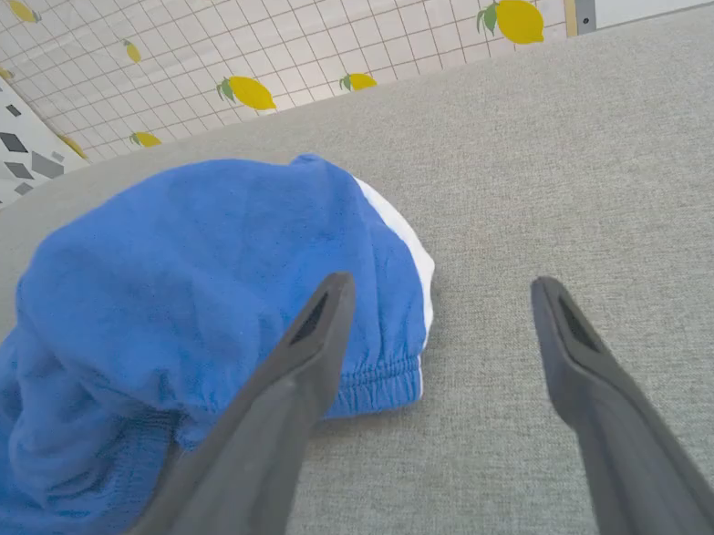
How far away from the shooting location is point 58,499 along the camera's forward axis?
18.9 cm

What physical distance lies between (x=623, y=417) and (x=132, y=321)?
0.515ft

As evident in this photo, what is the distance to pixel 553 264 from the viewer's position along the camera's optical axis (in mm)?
193

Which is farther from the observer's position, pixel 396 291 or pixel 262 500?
pixel 396 291

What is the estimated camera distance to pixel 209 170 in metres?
0.189

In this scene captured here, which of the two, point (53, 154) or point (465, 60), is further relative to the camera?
point (53, 154)

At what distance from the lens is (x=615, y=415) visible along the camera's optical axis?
0.221 feet

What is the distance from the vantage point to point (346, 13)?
0.828 meters

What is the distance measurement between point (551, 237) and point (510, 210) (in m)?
0.030

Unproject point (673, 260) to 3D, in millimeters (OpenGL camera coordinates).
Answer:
(131, 3, -170)

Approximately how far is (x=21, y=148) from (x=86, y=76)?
37.6 cm

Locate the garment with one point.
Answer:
(188,321)

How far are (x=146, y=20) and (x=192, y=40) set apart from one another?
0.302 feet

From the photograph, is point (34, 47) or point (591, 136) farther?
point (34, 47)

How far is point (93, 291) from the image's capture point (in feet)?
0.549

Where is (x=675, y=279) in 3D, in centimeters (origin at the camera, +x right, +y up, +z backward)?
(12.8, -0.5, -16.5)

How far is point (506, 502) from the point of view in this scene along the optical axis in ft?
0.492

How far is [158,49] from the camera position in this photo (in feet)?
3.211
